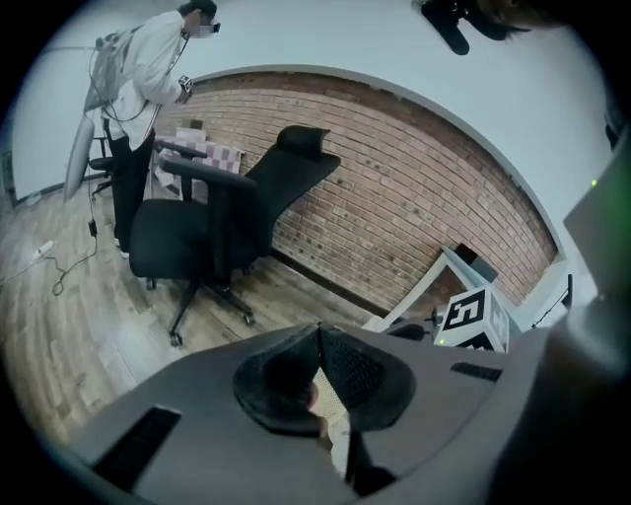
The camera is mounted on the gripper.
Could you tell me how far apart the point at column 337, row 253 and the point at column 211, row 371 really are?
104.3 centimeters

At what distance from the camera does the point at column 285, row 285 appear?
106.2 centimeters

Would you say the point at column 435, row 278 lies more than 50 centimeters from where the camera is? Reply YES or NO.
YES

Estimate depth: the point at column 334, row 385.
7.9 centimeters

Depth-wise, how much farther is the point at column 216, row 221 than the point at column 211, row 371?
29.2 centimeters

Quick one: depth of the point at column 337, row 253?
106.5 centimeters

